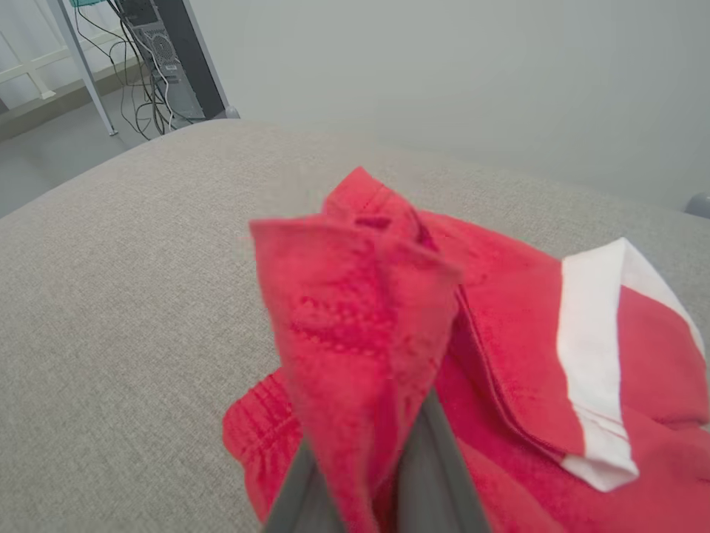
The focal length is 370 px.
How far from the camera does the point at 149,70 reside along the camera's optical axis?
115.4 centimetres

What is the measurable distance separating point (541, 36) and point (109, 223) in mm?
515

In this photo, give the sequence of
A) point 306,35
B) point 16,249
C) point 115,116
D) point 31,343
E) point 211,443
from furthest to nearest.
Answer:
point 115,116, point 306,35, point 16,249, point 31,343, point 211,443

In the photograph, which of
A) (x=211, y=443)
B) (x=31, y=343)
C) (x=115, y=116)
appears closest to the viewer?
(x=211, y=443)

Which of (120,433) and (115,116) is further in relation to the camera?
(115,116)

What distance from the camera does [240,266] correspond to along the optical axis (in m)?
0.254

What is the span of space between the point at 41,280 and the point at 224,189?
0.521 ft

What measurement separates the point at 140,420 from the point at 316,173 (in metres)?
0.251

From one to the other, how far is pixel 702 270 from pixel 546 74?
13.62 inches

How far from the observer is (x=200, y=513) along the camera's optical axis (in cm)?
14.6

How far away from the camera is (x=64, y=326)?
236mm

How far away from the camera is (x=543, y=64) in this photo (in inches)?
17.37

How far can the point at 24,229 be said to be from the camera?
355mm

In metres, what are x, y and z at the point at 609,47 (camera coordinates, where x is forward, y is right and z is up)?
(0.389, 0.288, 0.248)

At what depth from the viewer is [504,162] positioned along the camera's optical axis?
0.550m

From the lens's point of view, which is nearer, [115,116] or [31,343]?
[31,343]

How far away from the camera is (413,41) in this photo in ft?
1.741

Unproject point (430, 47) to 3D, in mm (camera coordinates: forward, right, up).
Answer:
(519, 110, 317)

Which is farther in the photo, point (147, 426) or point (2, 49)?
point (2, 49)

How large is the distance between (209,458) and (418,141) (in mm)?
579

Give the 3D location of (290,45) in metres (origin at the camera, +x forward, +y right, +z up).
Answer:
(0.678, -0.120, 0.411)

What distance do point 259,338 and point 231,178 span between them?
0.225m

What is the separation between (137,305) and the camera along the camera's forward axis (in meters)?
0.240
